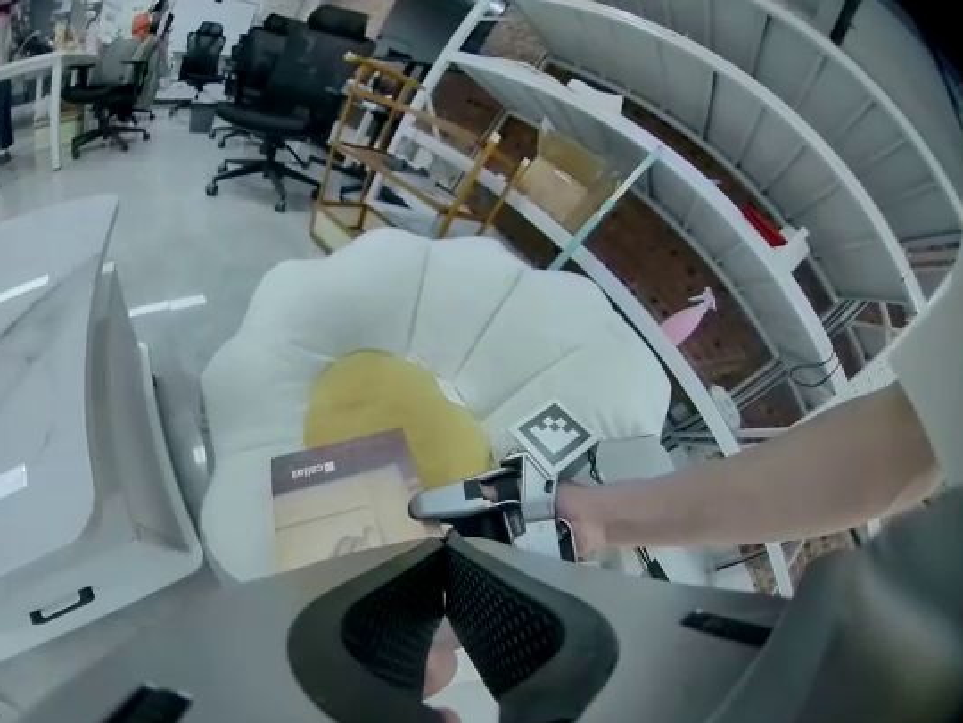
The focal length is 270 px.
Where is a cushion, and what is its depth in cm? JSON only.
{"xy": [373, 398], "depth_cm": 46.2}
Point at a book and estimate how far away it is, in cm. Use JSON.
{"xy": [343, 498], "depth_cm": 26.1}
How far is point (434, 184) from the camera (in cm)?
78.6
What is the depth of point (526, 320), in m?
0.555
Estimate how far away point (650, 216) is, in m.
0.981
